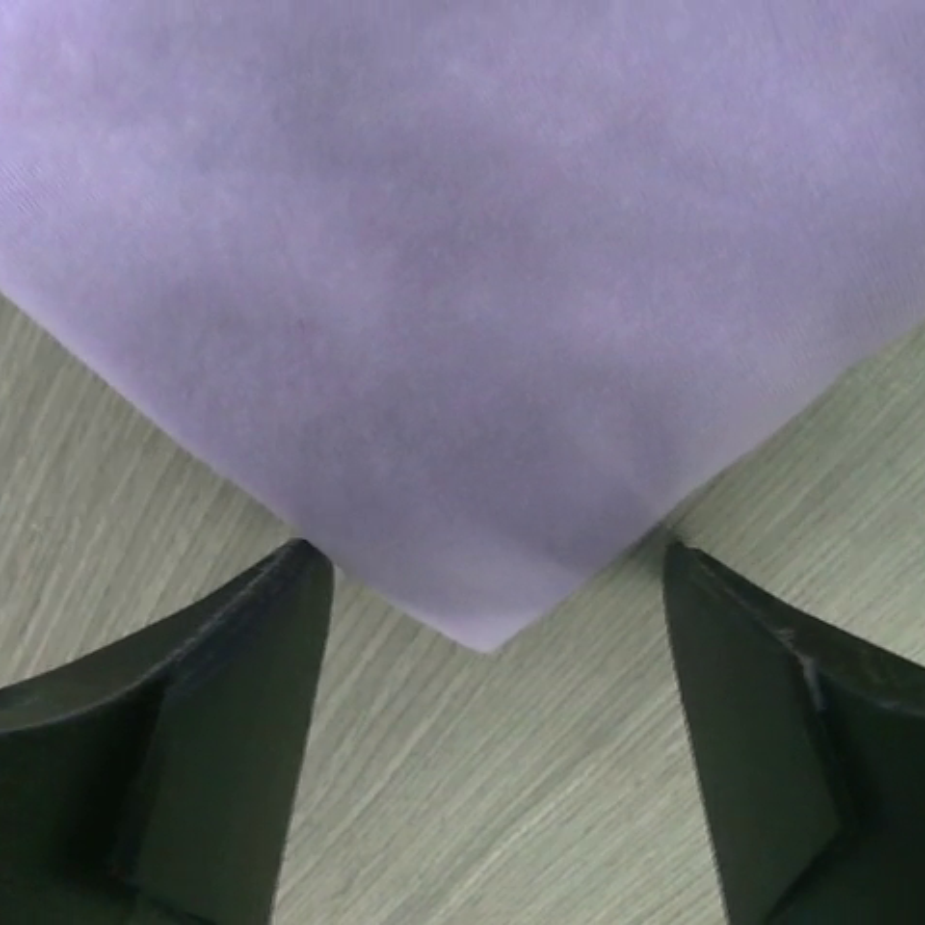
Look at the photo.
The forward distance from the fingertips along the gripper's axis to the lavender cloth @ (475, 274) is 2.4 cm.
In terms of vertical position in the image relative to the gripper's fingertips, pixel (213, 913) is further down.
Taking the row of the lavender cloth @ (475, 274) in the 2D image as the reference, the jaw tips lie below it.
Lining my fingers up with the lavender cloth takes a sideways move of 0.3 cm left.
